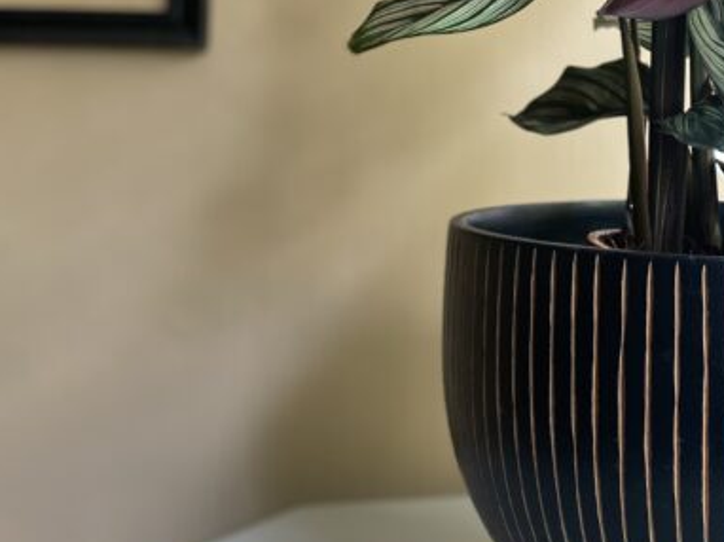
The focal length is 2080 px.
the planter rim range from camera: 0.953 m
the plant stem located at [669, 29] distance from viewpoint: 0.841 m
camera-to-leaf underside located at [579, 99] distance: 0.910 m
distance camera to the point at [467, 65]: 1.091 m
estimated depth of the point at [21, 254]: 1.066 m
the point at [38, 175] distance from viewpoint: 1.067 m
